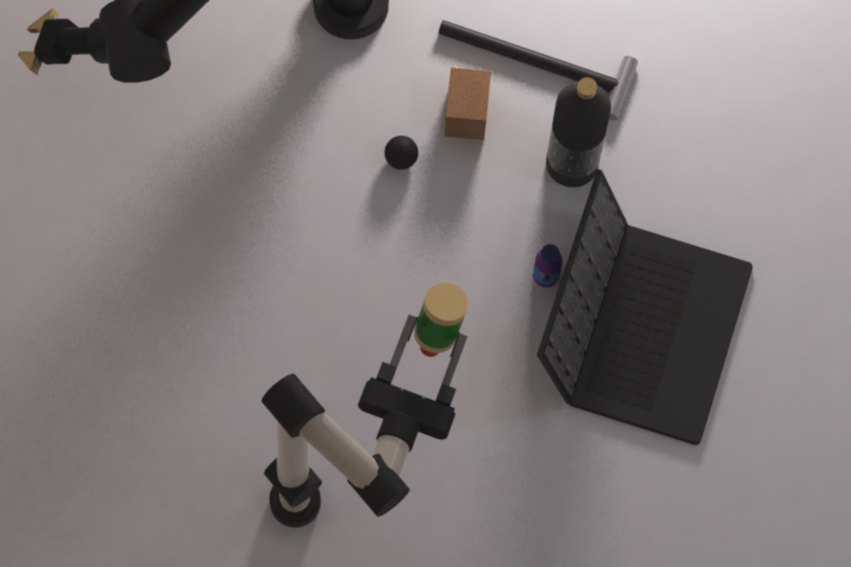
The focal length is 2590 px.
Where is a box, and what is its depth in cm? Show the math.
Pixel: (467, 104)
Endpoints: (464, 137), (470, 69)
Size in the image = √((470 - 464)² + (137 - 69)²) = 68 px
Real size ≈ 11.4 cm
Distance from the camera = focal length · real size / size in the image = 2590 · 11.4 / 68 = 434.2 cm
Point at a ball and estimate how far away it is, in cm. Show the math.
Pixel: (401, 152)
Endpoints: (401, 135), (401, 169)
Size in the image = 169 - 135 = 34 px
Real size ≈ 5.5 cm
Distance from the camera = focal length · real size / size in the image = 2590 · 5.5 / 34 = 419.0 cm
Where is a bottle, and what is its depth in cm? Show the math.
Pixel: (440, 318)
Endpoints: (419, 313), (460, 327)
Size in the image = √((460 - 419)² + (327 - 313)²) = 43 px
Real size ≈ 6.4 cm
Distance from the camera = focal length · real size / size in the image = 2590 · 6.4 / 43 = 385.5 cm
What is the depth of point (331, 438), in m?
3.630
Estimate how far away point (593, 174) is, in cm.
427.6
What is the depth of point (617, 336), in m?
4.192
